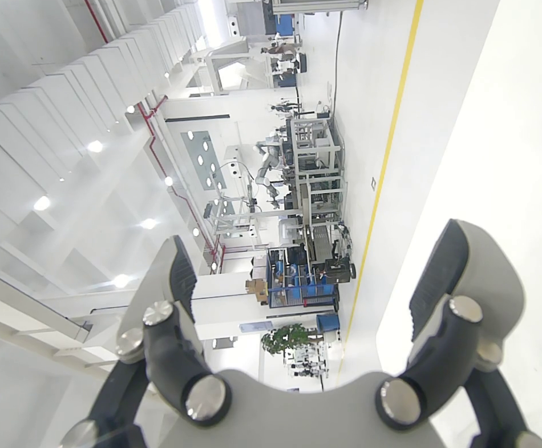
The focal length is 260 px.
Question: dist the surface at [91, 96] to the surface at [459, 107]? (Unit: centimetres) Leave out the unit.
Answer: 650

Question: dist the surface at [43, 255] to the surface at [166, 222]? (Unit: centimetres) Leave out the unit.
Answer: 326

Question: dist the surface at [10, 350] to the surface at [28, 202]? (Unit: centimetres) Leave out the unit.
Answer: 248

Question: What's the camera depth reading for the surface at [43, 255]? (Unit: centimetres) Leave out the unit.
Answer: 506

Question: Camera-to-surface at [182, 189] range? (Unit: centimetres) Leave out the unit.
Answer: 869

